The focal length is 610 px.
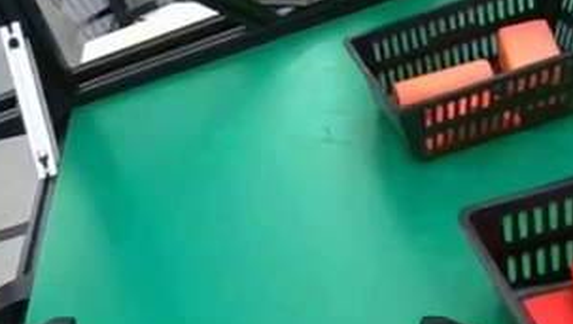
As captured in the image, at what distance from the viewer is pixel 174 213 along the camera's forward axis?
42.7 cm

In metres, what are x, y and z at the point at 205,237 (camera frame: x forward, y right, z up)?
(0.398, -0.054, -0.049)

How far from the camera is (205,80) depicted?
57.1cm

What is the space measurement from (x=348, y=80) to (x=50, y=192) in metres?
0.261

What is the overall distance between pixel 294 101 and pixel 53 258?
0.737 feet

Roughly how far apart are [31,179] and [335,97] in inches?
73.15

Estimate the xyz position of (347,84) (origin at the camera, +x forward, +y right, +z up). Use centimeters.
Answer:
(50.6, 4.5, 5.9)

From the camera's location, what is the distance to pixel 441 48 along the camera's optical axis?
1.541 ft

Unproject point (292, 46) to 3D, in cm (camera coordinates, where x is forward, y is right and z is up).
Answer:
(58.0, 0.2, 10.3)

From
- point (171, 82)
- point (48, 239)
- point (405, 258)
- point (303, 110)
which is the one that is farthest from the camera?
point (171, 82)

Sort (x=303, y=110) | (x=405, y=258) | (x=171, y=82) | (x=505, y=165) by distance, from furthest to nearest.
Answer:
(x=171, y=82), (x=303, y=110), (x=505, y=165), (x=405, y=258)

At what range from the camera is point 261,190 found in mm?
425

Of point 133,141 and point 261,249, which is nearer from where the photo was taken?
point 261,249

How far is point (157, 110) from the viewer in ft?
1.803

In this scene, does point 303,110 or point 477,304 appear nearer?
point 477,304

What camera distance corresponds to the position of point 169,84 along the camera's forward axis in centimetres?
58.4

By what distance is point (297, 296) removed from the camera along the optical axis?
13.42 inches

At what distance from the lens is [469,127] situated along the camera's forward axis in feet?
1.307

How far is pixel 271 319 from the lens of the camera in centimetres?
33.2

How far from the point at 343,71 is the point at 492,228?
25.6cm

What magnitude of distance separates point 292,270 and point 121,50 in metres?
0.379

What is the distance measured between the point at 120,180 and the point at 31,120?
4.89 inches
